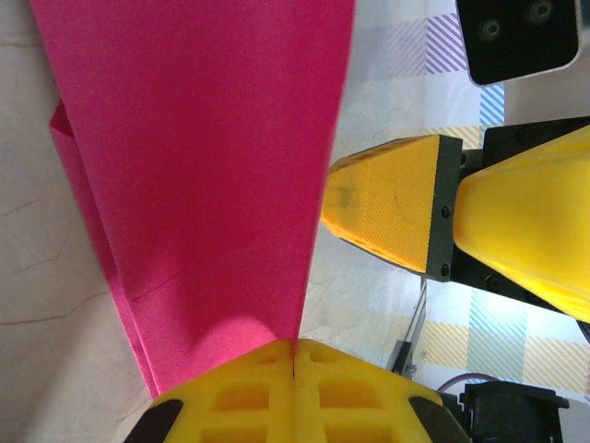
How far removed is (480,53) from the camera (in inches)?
5.84

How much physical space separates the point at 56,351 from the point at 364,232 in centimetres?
9.9

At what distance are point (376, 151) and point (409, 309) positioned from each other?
41.9cm

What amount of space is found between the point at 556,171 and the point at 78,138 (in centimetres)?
9.4

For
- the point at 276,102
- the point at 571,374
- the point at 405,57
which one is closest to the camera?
the point at 276,102

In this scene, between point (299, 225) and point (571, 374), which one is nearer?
point (299, 225)

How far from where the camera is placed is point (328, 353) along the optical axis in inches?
3.21

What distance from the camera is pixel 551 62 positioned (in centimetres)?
13.2

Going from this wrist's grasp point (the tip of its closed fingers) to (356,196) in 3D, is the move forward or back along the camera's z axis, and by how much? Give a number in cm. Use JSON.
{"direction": "forward", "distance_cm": 3.8}

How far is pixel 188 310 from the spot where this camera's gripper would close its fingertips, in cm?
3.0

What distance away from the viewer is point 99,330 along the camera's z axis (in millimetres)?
80

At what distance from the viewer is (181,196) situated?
8.7cm

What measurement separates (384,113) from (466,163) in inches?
6.43

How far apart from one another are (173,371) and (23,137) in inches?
2.59

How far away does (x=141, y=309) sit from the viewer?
8.7 cm

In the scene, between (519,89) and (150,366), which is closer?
(150,366)

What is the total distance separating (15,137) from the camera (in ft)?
0.208

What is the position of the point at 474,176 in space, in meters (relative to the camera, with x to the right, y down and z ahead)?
(0.041, -0.010, 0.081)

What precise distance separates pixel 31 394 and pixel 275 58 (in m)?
0.088

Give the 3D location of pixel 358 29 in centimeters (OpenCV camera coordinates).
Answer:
(4.5, -12.6, 23.4)

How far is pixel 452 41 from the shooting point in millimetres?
582

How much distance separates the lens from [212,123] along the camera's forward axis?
0.086m

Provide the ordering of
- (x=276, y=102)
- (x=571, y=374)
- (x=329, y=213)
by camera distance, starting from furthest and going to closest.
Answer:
1. (x=571, y=374)
2. (x=329, y=213)
3. (x=276, y=102)

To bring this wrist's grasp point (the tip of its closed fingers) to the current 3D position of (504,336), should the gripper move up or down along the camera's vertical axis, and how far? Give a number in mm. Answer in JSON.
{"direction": "down", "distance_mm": 162}

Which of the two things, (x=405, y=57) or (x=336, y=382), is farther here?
(x=405, y=57)

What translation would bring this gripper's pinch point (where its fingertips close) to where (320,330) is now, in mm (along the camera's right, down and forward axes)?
(16, 25, 110)

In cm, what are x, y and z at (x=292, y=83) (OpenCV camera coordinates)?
(0.1, -3.5, 9.2)
